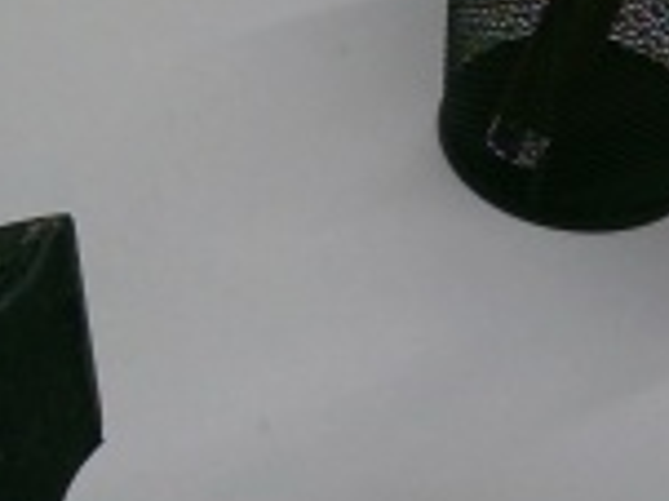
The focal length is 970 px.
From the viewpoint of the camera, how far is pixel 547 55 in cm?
22.5

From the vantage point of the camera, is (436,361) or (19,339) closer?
(19,339)

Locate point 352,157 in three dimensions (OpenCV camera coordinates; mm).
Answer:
(6, -27, 285)

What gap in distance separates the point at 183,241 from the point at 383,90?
8.1 centimetres

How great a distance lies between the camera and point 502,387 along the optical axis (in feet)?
0.751

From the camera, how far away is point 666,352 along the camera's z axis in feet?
0.763

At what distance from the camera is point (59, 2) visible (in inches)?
13.36

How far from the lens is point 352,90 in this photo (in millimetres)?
304

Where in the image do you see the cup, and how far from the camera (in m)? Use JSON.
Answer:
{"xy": [622, 6], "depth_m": 0.208}

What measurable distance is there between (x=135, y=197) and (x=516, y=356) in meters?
0.115

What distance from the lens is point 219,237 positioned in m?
0.267

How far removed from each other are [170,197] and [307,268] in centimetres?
4.7

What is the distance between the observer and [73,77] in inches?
12.35

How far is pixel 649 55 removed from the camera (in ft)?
0.710

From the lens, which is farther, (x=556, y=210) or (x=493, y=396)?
(x=556, y=210)

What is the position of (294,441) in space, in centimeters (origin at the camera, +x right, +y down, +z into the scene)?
(-0.8, 4.3, 22.4)

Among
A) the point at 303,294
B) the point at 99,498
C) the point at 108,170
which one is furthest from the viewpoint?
the point at 108,170

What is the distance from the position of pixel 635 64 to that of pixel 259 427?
122mm
